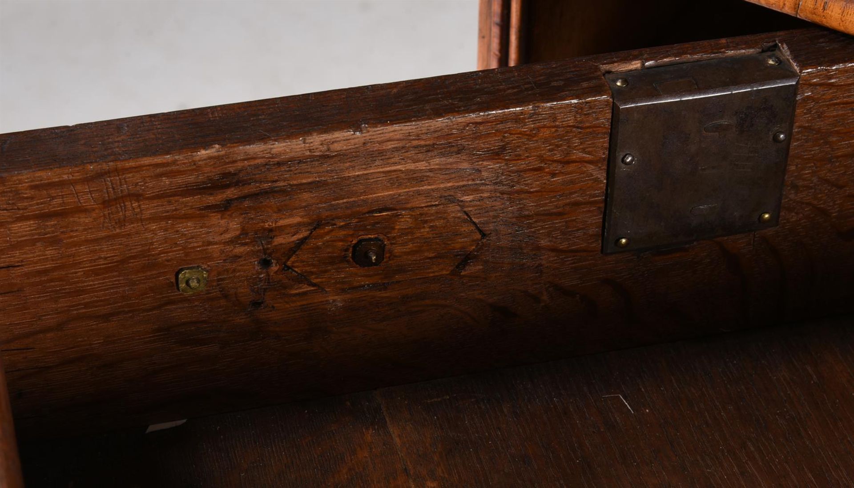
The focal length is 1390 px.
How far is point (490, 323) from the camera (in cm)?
52.6
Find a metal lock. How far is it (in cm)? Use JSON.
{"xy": [698, 151], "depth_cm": 48.4}
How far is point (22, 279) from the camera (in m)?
0.46
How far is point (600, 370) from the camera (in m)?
0.54
